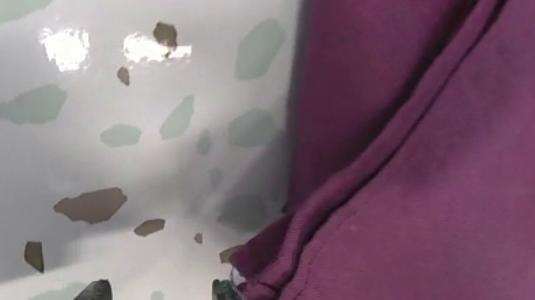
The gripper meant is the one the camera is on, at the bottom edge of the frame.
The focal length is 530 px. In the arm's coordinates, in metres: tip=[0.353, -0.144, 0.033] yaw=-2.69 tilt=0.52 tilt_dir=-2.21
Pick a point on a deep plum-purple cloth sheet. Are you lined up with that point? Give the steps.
Deep plum-purple cloth sheet: pixel (489, 75)
Spot straight below the gripper: (131, 239)
Error right in the image ~ 0.112 m
Error up in the image ~ 0.043 m
Image right, in the arm's axes = (cos(yaw), sin(yaw)) = (cos(-2.69), sin(-2.69)) = (-0.900, -0.436)
Image up, in the arm's axes = (-sin(yaw), cos(yaw)) = (0.436, -0.900)
Move = error right * image right + error up * image up = 0.112 * (-0.900, -0.436) + 0.043 * (0.436, -0.900) = (-0.082, -0.088) m
New position = tip + move = (0.353, -0.144) + (-0.082, -0.088) = (0.271, -0.232) m
Distance to move = sqrt((-0.082)**2 + (-0.088)**2) = 0.120 m
Lined up (within 0.02 m)? 0.120 >= 0.02, so no
